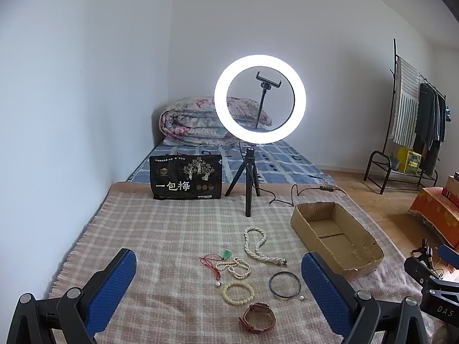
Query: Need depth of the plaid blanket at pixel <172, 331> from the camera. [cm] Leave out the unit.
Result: 27.3
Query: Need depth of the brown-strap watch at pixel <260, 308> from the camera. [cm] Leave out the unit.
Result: 30.6
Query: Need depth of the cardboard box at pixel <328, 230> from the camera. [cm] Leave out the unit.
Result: 51.1
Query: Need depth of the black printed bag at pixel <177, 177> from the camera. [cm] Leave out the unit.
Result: 62.1
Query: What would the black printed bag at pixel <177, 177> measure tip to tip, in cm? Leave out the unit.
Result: 23.2
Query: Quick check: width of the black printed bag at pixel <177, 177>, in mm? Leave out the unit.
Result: 142
